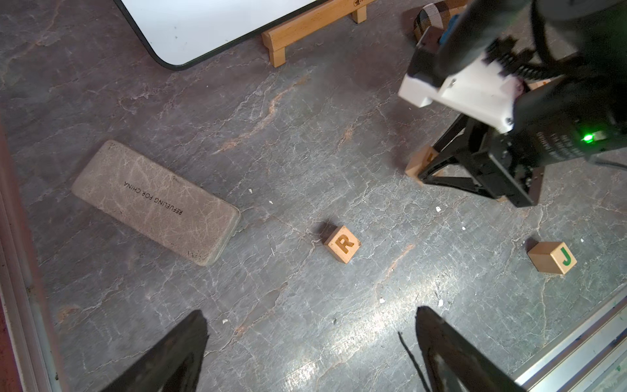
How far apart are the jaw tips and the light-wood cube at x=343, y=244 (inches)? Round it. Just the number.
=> 7
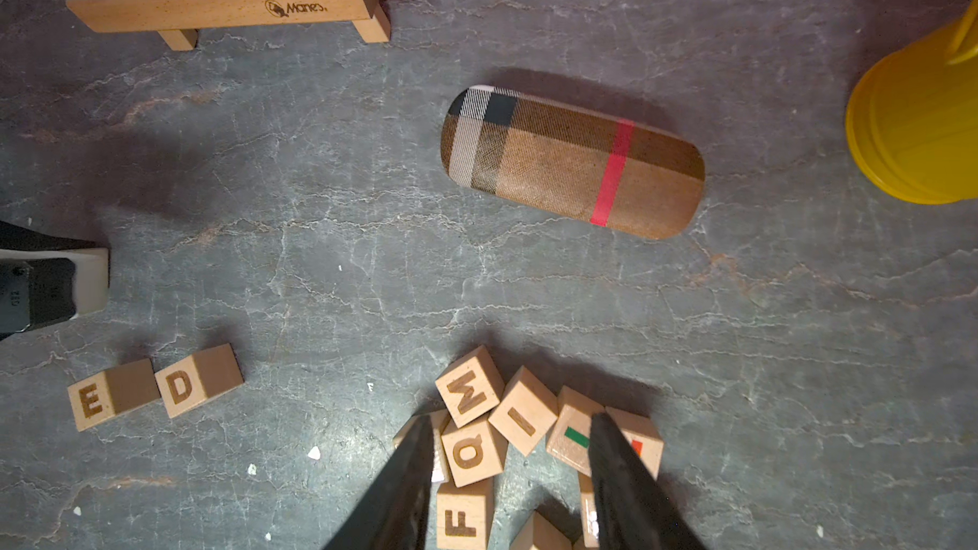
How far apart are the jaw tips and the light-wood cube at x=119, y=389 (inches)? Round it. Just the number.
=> 12
